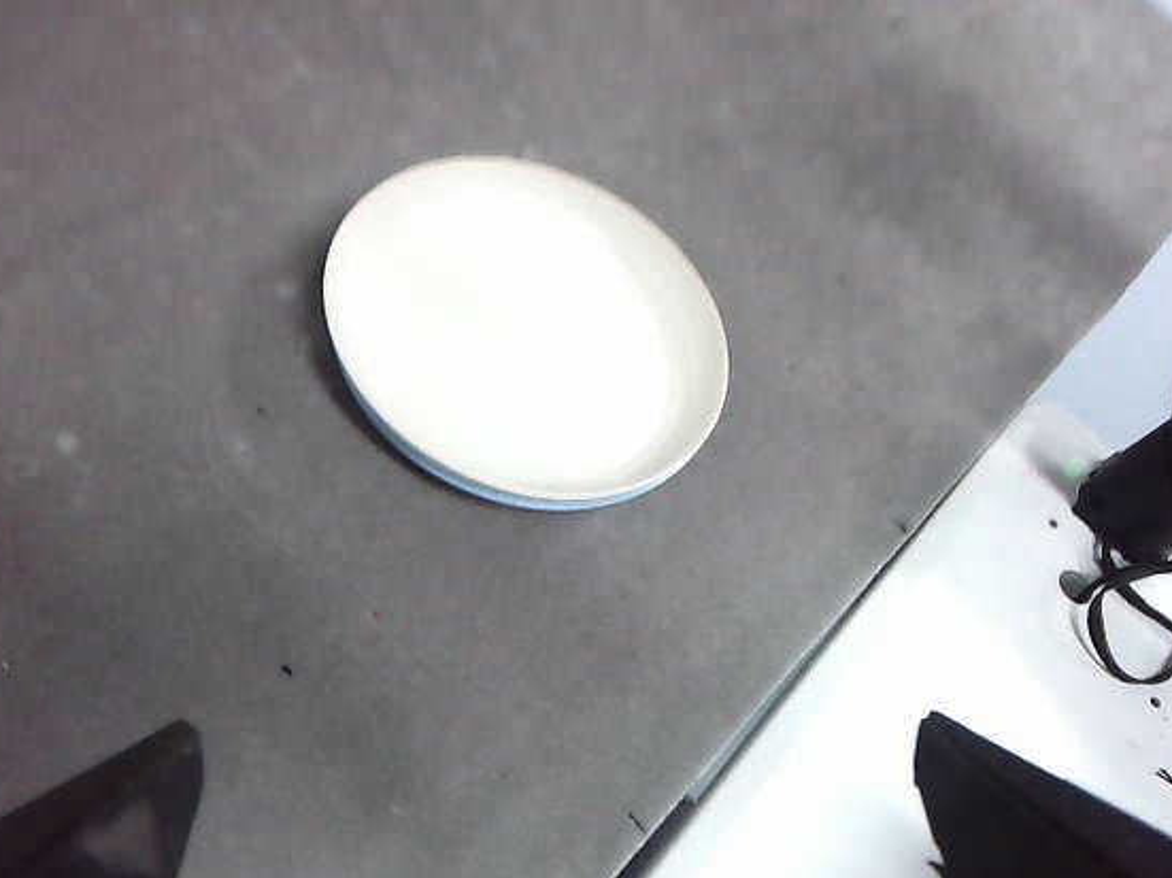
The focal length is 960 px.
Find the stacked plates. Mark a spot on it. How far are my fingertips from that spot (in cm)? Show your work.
Where the fingertips would meet: pixel (570, 743), depth ≈ 12.3 cm
Stacked plates: pixel (528, 332), depth ≈ 50.2 cm
Ahead = object depth − fingertip depth = 50.2 − 12.3 = 37.9 cm
Right of the fingertips ≈ -1.9 cm
Down from the fingertips ≈ -12.3 cm
Distance = √(ahead² + right² + down²) = √(37.9² + (-1.9)² + (-12.3)²) = 39.9 cm
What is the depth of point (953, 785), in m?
0.11
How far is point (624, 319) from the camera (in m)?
0.52
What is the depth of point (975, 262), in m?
0.64
